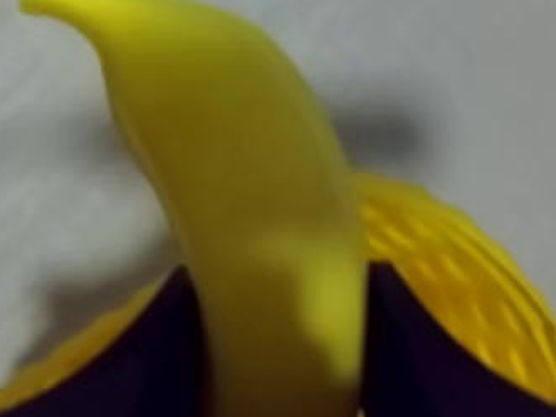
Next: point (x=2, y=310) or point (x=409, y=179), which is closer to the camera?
point (x=2, y=310)
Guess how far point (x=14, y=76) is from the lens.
10.8 in
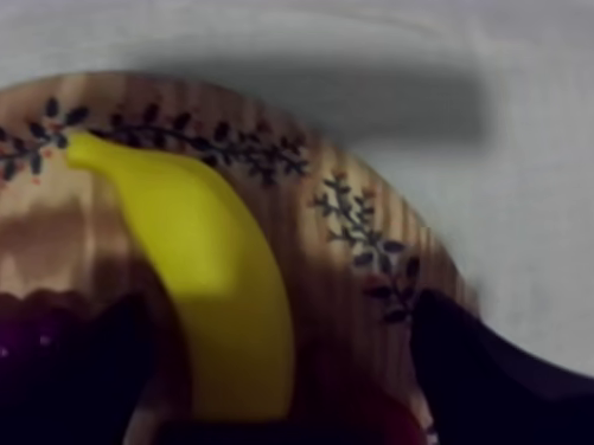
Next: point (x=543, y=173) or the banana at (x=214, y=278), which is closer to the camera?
the banana at (x=214, y=278)
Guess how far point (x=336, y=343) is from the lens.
6.1 in
